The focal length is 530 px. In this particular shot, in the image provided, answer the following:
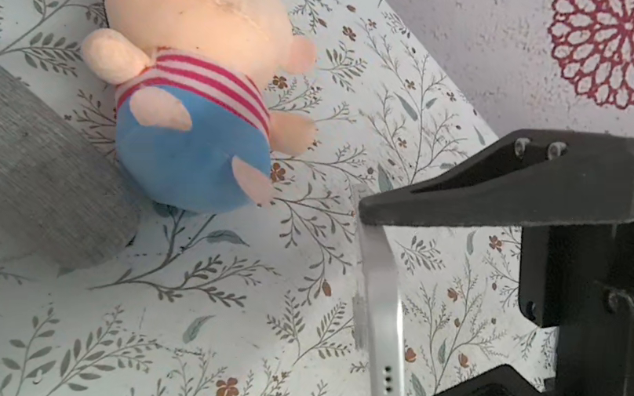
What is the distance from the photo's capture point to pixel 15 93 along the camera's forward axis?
1.048 ft

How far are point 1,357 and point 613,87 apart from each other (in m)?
0.616

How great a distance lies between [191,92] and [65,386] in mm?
158

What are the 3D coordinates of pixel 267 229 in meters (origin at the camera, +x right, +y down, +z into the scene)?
(-0.030, 0.022, 0.373)

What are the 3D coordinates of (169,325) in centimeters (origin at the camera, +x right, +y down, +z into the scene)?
(-7.9, 6.8, 30.8)

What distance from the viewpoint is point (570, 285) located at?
17.5 centimetres

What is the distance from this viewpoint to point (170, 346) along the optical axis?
0.992 ft

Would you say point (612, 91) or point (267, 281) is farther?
point (612, 91)

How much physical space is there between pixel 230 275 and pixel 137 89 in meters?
0.110

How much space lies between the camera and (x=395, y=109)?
0.514m

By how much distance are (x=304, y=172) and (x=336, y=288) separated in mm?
91

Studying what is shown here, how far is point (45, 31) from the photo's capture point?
37.9 cm

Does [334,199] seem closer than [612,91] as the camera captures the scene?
Yes

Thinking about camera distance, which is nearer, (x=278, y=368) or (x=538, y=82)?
(x=278, y=368)

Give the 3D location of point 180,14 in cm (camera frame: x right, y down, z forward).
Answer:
(-7.5, -9.8, 34.6)

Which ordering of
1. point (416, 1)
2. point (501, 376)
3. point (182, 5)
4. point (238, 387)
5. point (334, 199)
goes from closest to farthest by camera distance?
1. point (501, 376)
2. point (238, 387)
3. point (182, 5)
4. point (334, 199)
5. point (416, 1)

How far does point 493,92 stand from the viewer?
676 millimetres

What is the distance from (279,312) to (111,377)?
3.93 inches

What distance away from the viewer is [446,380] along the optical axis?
1.250ft

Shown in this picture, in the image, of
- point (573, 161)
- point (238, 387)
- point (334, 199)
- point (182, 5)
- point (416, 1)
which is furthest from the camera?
point (416, 1)

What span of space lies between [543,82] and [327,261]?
0.411 meters

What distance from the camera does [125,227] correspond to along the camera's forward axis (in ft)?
1.036

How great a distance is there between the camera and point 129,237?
1.037ft
